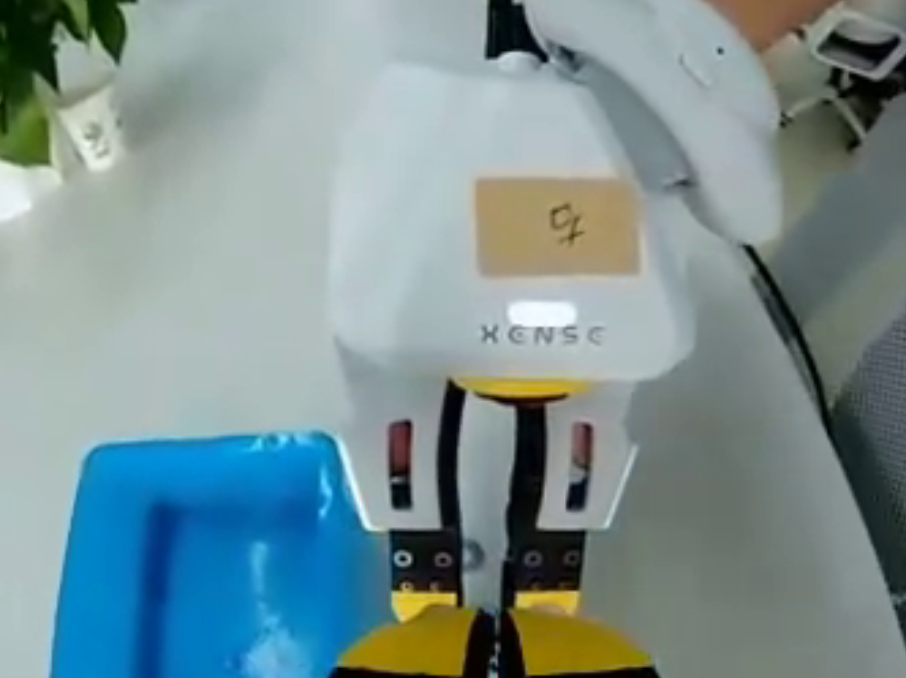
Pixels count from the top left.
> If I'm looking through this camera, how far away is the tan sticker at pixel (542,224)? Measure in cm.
about 8.3 cm
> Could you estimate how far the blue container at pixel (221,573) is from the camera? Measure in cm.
about 22.5 cm
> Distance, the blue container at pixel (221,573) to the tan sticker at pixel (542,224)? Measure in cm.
about 22.5 cm
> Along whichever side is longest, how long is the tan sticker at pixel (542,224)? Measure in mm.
about 24 mm
